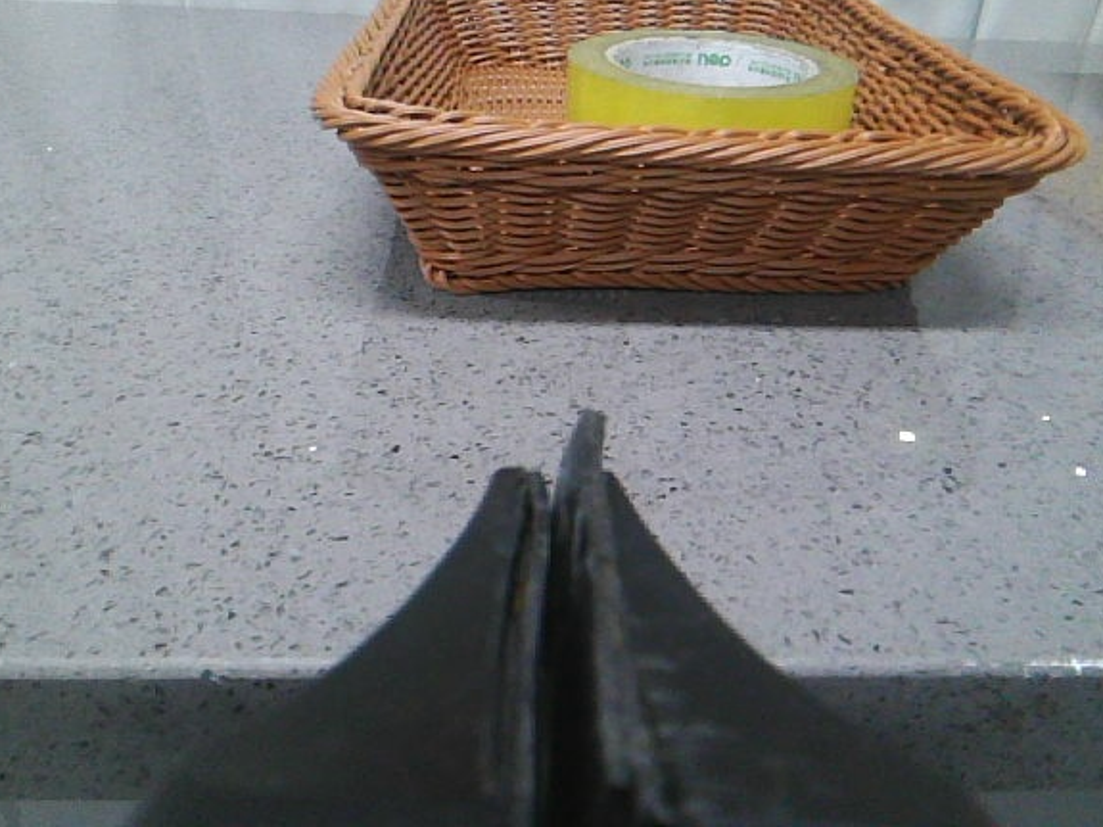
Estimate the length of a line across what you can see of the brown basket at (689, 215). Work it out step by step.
True span ≈ 23.3 cm
Opposite edges: (323, 125), (1077, 125)
Apparent span = 1077 - 323 = 754 px
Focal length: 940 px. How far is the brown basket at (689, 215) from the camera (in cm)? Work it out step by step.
Distance = focal length * true span / apparent span = 940 * 23.3 / 754 = 29.0 cm
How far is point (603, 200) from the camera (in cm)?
28.3
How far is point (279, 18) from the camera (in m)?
0.704
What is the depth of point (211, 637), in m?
0.186
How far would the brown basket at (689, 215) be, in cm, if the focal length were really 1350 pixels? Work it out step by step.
Distance = focal length * true span / apparent span = 1350 * 23.3 / 754 = 41.7 cm
